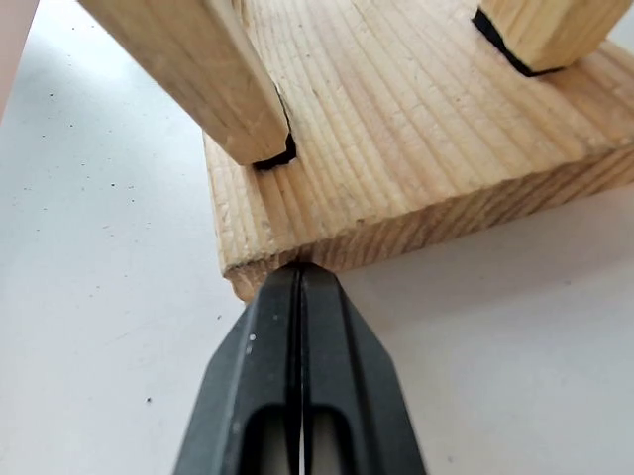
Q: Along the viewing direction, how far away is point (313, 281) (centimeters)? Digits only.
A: 8.2
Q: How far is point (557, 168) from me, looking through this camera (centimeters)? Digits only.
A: 8.2
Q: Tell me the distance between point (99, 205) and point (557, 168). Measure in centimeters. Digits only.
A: 17.7
